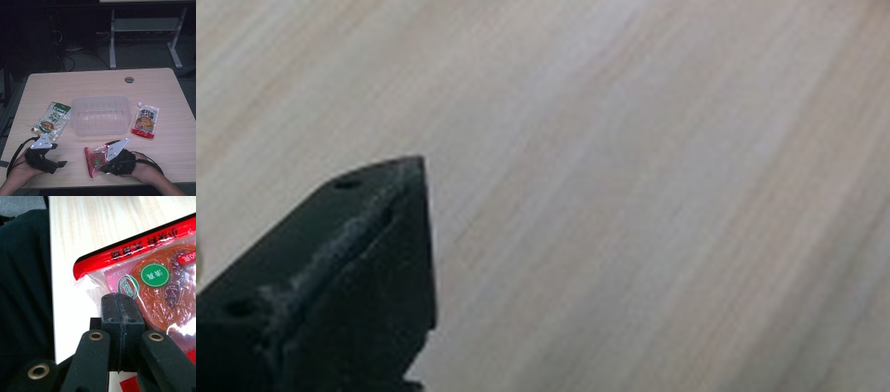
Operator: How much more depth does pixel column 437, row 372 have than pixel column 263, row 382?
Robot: approx. 6.9 cm
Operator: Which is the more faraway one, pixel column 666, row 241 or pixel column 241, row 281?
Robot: pixel column 666, row 241
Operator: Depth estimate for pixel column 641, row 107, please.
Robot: approx. 15.1 cm
